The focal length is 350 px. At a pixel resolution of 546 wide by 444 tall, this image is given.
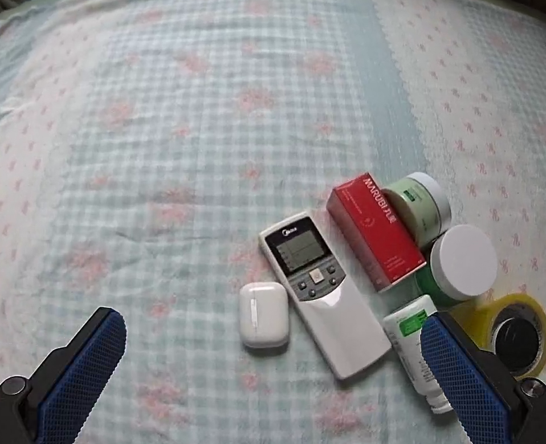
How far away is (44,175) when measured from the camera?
0.369 metres

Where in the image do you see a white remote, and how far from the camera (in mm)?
(324, 294), 314 mm

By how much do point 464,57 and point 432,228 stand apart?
37.4cm

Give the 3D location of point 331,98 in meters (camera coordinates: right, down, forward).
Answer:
(0.074, -0.156, 0.424)

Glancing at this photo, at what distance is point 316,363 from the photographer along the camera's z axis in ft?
1.004

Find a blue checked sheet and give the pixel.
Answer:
(104, 149)

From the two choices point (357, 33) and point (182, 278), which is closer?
point (182, 278)

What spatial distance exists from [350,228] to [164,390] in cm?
23.1

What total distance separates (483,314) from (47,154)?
1.732ft

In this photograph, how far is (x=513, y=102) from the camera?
0.452 metres

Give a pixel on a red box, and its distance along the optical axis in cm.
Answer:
(375,229), 31.1 cm

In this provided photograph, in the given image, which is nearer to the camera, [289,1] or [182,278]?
[182,278]

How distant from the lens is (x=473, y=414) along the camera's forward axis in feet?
0.268

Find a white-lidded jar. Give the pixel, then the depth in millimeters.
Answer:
[463, 263], 284 millimeters

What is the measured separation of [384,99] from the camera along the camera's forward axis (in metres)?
0.430

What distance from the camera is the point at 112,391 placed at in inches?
11.11

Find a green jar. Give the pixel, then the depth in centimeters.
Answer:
(420,206), 30.1 centimeters

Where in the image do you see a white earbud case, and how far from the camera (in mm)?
[264, 323], 305 mm

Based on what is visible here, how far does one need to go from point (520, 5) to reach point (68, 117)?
971mm

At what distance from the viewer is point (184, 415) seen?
279 mm

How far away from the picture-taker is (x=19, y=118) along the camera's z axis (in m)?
0.408

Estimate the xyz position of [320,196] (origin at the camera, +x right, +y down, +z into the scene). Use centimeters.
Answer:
(4.9, -2.7, 37.0)

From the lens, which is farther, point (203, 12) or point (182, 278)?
point (203, 12)
